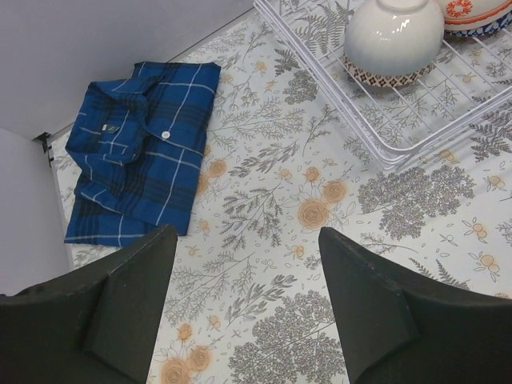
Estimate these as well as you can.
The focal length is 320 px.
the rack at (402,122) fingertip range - 13.9 in
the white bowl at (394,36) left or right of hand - right
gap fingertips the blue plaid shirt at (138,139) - 15.7 in
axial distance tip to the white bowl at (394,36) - 11.3 in
